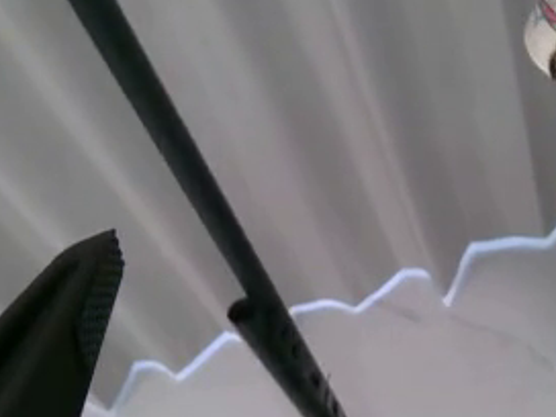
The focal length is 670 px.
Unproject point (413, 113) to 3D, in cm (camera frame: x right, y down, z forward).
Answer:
(23.4, -16.1, 114.0)

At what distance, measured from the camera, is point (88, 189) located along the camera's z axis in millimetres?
1170

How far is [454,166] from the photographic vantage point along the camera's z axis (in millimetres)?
1228

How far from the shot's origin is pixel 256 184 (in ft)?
4.010

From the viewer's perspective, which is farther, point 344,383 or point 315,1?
point 344,383

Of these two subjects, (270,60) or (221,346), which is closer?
(270,60)

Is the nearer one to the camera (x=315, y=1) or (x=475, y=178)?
(x=315, y=1)

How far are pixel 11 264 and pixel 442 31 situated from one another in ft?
2.817

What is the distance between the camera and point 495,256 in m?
1.343

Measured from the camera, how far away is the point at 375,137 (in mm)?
1157

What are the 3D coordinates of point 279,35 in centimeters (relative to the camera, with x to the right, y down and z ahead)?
(0.4, -26.3, 104.6)

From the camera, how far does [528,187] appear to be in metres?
1.254

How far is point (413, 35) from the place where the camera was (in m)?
1.058

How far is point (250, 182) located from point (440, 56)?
1.298ft

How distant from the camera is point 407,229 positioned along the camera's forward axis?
129.2cm

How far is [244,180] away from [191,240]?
0.150 meters

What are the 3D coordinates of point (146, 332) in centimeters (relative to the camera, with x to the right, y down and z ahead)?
(-27.4, 26.1, 139.0)

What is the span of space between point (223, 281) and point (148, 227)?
18.7 centimetres

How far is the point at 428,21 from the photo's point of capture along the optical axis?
3.433ft

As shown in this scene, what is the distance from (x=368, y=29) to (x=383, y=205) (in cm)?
35.6
